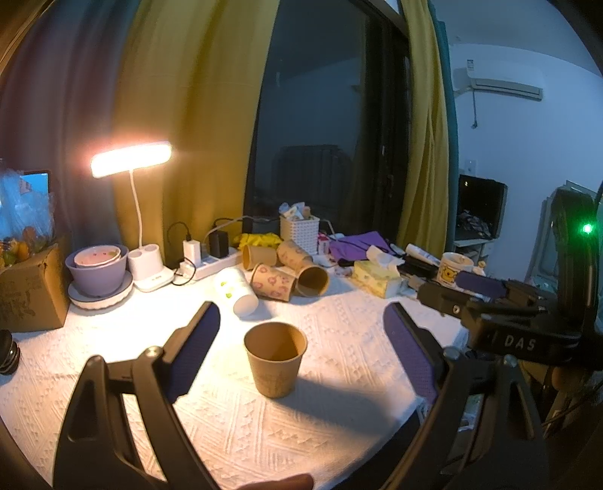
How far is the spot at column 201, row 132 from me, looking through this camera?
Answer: approx. 48.1 centimetres
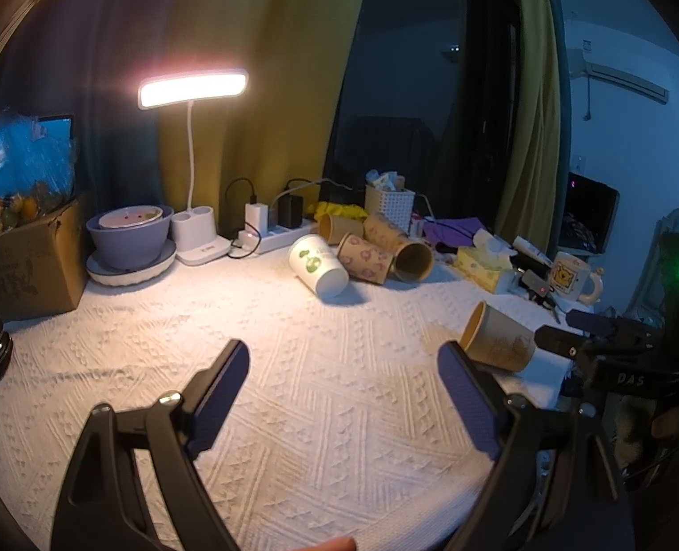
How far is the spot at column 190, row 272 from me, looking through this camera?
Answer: approx. 39.7 centimetres
